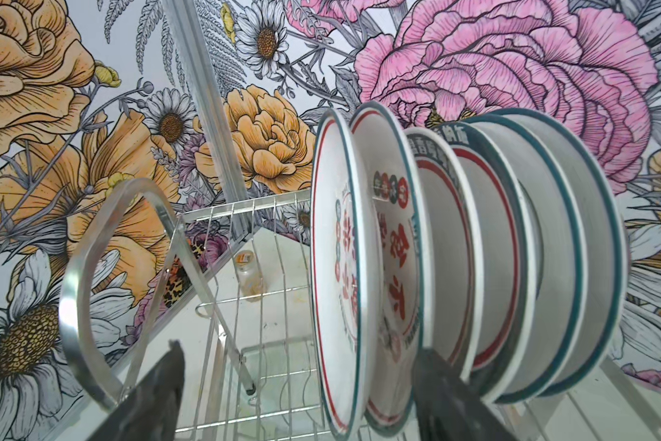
**From the wrist cam's point of view, where is the white plate at [342, 368] relative to the gripper's aim, horizontally and vertically? Use a full sentence.**
Lining up the fingers on the white plate at [342, 368] means moving them 29 mm right and 129 mm down.

**I need the approach-axis distance from the fingertips to the white plate at [342, 368]. Use a full sentence.**
Along where the gripper points, the separation between its tips and the white plate at [342, 368] is 88 mm.

